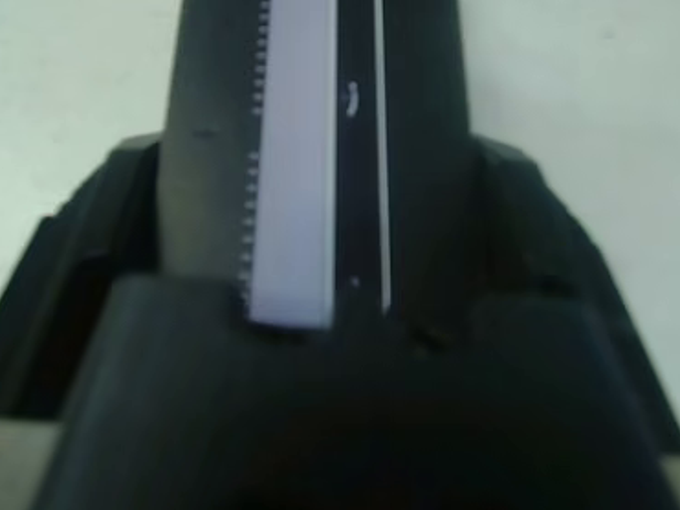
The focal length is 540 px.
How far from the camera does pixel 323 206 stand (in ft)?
0.301

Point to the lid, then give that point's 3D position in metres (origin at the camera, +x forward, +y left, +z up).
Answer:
(321, 103), at (0.097, 0.003, 0.028)

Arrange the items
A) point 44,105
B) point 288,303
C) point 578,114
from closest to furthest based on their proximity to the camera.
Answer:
point 288,303 < point 44,105 < point 578,114

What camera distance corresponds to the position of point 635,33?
0.565 ft

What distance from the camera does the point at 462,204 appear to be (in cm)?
9.6

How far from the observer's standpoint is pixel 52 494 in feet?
0.141

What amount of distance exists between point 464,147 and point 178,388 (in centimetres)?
7.0

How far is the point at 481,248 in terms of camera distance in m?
0.094

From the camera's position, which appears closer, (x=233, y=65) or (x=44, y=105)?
(x=233, y=65)

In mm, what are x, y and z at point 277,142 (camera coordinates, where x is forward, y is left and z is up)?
(94, 11, 20)

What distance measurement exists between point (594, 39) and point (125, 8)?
5.65 inches

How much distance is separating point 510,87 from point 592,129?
27mm

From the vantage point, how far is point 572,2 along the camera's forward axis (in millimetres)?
171

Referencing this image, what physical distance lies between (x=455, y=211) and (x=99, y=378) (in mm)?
65

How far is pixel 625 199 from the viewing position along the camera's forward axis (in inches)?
6.13

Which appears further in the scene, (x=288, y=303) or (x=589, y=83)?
(x=589, y=83)

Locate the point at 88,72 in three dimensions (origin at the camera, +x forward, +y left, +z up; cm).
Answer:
(13.6, 6.6, 4.8)

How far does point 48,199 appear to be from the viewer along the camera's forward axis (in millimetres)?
126
